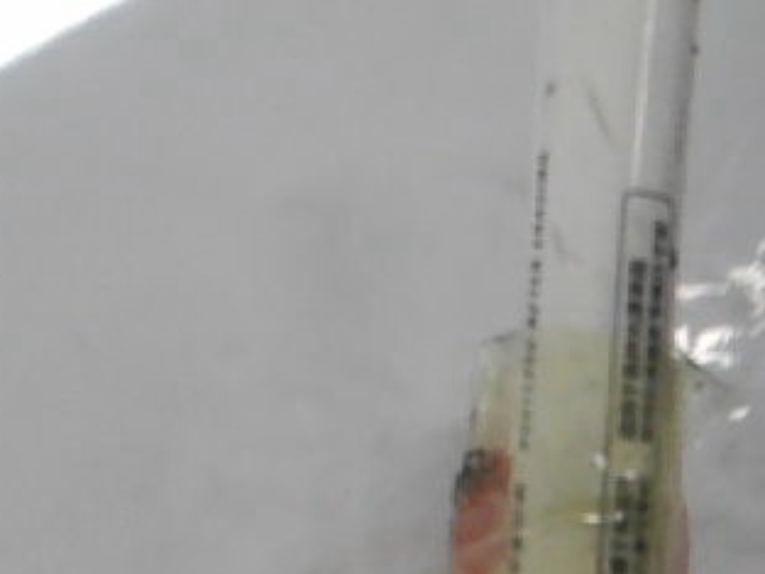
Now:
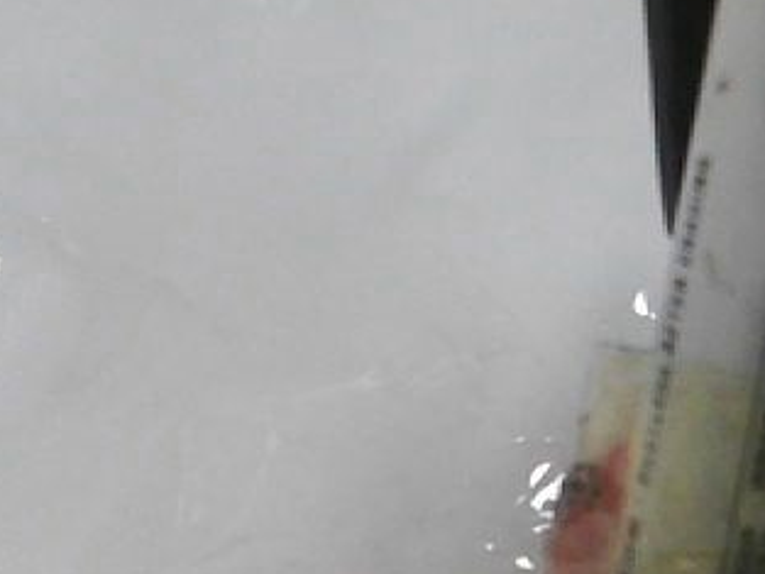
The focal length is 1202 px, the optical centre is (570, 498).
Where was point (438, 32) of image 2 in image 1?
out of view
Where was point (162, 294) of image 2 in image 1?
out of view
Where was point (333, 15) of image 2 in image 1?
out of view
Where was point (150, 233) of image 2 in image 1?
out of view
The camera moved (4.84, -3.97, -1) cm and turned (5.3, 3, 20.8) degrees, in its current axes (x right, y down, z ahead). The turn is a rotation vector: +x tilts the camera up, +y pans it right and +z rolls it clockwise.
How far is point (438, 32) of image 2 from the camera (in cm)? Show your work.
Same point in image 1: out of view, so can't triangulate
Estimated depth ≈ 28.2 cm
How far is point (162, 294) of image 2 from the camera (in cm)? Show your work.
Same point in image 1: out of view, so can't triangulate
Estimated depth ≈ 22.5 cm
